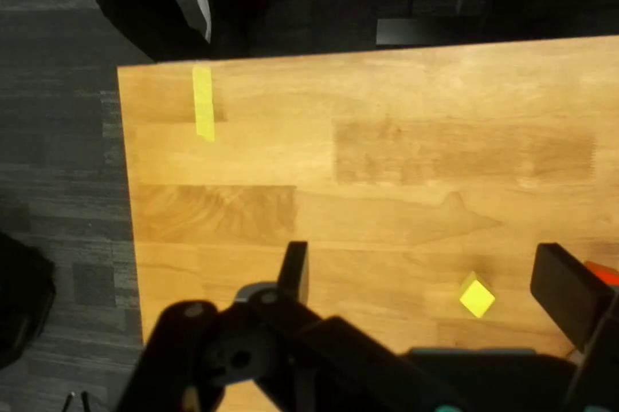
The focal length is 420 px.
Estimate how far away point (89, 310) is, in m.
1.60
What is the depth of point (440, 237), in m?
0.47
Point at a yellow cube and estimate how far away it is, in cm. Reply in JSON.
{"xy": [478, 298], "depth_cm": 43.8}
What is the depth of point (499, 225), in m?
0.46
